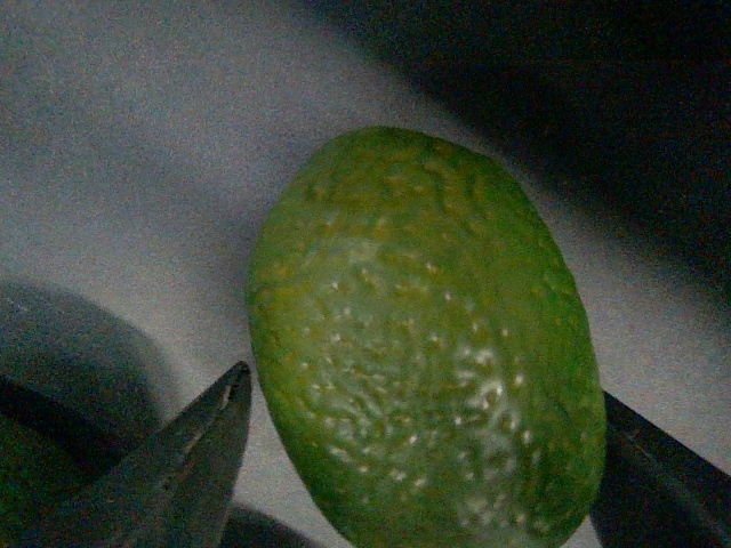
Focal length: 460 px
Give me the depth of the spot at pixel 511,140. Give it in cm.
9.7 cm
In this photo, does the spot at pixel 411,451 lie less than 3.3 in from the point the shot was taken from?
Yes
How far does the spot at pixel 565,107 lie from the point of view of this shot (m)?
0.096 m
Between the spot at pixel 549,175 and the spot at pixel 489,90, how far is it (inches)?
0.9 in
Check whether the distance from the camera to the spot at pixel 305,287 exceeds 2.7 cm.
Yes
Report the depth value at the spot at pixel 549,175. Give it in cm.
9.9 cm
